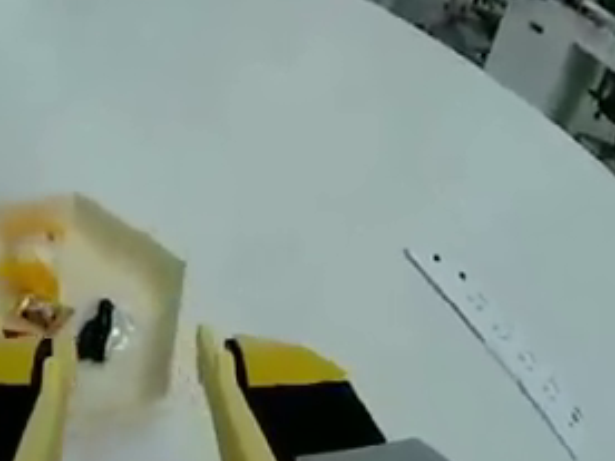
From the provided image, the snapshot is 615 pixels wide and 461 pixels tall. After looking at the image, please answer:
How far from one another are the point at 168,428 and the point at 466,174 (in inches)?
19.21

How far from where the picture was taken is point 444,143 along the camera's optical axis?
65.7 cm

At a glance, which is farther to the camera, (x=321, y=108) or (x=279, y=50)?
(x=279, y=50)

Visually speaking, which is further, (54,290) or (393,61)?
(393,61)

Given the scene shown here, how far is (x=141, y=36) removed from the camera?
2.116ft

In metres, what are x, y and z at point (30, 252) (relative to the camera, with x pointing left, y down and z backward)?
(0.194, 0.022, -0.296)

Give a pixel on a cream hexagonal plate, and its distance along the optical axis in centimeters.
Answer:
[16, 297], 29.4 centimeters

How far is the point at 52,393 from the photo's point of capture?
2.94 inches

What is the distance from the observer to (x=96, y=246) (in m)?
0.348

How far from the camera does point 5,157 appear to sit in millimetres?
388

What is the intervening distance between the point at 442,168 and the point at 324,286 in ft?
0.933

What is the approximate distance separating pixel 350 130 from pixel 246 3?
44.8cm

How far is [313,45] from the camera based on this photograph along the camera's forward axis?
78.0 cm

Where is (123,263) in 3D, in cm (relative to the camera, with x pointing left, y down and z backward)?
(13.9, 2.8, -34.5)

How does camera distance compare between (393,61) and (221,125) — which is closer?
(221,125)

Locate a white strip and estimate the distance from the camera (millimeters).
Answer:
(506, 348), 421 millimeters

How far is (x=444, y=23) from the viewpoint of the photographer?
9.639 ft

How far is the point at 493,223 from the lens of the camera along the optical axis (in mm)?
553

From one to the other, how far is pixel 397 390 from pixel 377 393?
0.018 metres
